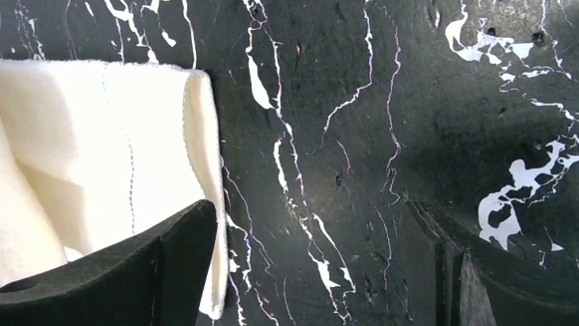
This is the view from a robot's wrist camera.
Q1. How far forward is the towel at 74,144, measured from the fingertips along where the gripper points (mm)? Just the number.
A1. 114

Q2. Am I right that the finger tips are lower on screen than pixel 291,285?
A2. no

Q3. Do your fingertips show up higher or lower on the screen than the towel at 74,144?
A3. lower

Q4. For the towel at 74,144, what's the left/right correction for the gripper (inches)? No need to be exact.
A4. left: 6

